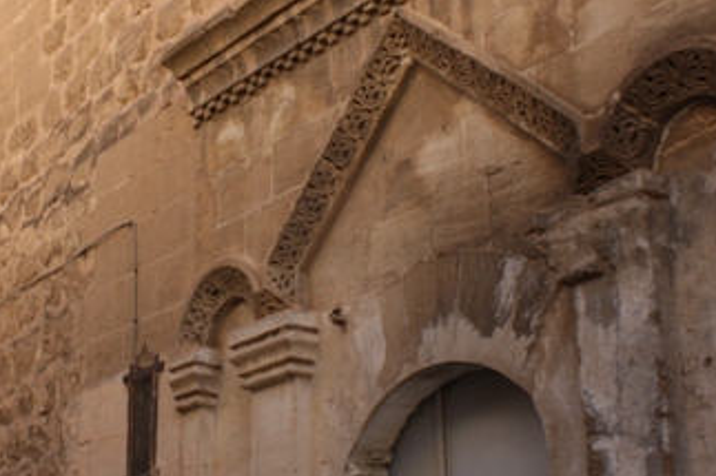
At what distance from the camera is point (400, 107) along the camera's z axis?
16.4 feet

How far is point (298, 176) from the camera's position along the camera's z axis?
5.38 meters

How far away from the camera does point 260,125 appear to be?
5.67 m

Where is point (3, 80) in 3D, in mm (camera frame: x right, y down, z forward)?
(-1908, -851, 8076)

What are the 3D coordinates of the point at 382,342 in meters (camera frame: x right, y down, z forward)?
(0.07, 0.33, 4.89)

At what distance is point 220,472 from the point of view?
18.2 ft

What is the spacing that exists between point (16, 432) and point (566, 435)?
3.69m

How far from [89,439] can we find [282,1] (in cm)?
213

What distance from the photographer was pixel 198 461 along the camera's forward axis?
221 inches

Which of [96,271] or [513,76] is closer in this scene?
[513,76]

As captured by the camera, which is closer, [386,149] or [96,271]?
[386,149]

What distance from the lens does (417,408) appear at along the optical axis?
16.1 ft

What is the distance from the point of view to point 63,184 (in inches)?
282

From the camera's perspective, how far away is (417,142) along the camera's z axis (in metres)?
4.90

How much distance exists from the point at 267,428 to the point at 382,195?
2.99 feet

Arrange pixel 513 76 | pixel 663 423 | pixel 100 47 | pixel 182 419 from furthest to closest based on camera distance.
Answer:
1. pixel 100 47
2. pixel 182 419
3. pixel 513 76
4. pixel 663 423

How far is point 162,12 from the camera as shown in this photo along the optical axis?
6.55 m

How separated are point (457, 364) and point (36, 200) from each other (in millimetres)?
3430

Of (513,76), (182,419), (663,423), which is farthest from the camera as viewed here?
(182,419)

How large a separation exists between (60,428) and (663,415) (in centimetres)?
357

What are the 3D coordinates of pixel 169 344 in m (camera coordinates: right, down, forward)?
(-0.74, 0.42, 5.97)

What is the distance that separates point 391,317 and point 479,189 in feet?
1.76

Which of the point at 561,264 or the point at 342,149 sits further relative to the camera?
the point at 342,149
